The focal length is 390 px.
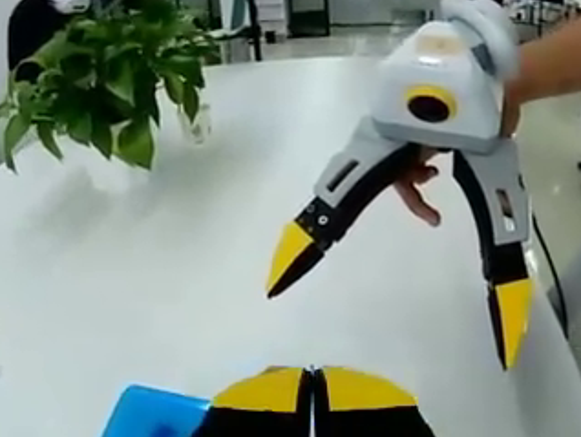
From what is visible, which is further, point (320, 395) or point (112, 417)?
point (112, 417)

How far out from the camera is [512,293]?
18.3 cm

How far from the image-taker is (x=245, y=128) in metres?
0.857

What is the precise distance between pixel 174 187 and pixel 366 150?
1.531 ft

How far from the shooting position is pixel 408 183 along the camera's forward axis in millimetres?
273

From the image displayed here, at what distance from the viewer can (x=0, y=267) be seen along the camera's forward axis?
0.470 meters

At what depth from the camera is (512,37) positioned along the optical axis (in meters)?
0.163

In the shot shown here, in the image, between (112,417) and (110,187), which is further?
(110,187)

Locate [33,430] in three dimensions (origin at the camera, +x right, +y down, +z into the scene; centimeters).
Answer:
(-23.6, 19.8, 25.5)

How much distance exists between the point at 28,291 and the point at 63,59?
1.121 ft

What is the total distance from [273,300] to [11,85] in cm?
57.3

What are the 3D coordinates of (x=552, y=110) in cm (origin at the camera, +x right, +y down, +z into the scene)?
(270.0, -107.6, 319.7)

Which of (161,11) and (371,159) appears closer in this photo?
(371,159)

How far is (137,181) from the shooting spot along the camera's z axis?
674 millimetres

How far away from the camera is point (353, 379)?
99mm

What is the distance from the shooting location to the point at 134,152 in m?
0.543

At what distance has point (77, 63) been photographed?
0.478 m

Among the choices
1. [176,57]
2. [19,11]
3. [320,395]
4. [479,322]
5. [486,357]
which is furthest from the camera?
[19,11]

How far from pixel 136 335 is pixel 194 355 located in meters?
0.073

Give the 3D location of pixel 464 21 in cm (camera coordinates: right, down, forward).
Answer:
(9.5, -10.7, 17.5)

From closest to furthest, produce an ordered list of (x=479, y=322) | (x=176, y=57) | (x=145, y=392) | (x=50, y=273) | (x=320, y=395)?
1. (x=320, y=395)
2. (x=145, y=392)
3. (x=479, y=322)
4. (x=50, y=273)
5. (x=176, y=57)

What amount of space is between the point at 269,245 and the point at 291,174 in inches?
7.74

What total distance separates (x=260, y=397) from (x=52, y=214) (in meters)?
0.661
